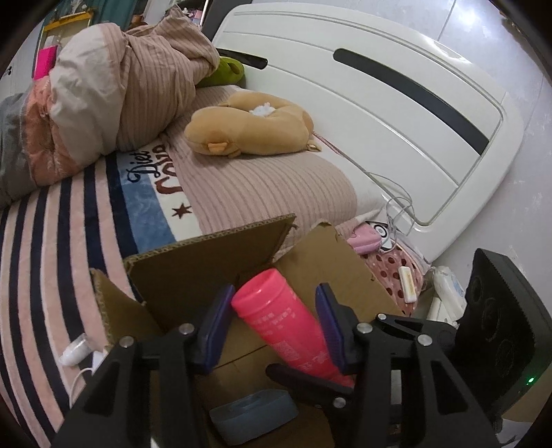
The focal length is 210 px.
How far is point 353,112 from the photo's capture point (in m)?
0.517

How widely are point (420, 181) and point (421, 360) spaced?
1.781ft

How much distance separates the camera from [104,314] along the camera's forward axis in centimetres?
7.6

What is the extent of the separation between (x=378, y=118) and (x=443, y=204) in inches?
11.42

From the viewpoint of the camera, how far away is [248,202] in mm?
320

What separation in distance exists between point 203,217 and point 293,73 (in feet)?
2.077

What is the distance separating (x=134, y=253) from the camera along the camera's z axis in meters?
0.278

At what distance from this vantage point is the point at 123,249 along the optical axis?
27.4 centimetres

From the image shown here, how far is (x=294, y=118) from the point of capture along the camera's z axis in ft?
1.533

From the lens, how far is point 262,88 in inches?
27.76

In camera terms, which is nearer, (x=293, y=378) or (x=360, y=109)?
(x=293, y=378)

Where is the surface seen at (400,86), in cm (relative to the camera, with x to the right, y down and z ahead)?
(34.0, -40.0, 39.5)

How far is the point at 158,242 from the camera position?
30.7 cm

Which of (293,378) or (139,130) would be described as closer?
(293,378)

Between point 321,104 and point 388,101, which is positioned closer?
point 388,101

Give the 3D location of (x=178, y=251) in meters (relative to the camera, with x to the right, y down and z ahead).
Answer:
(-0.059, 0.011, 0.119)

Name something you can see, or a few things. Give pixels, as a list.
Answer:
- blue block (253,418)

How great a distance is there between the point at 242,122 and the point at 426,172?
0.462 meters
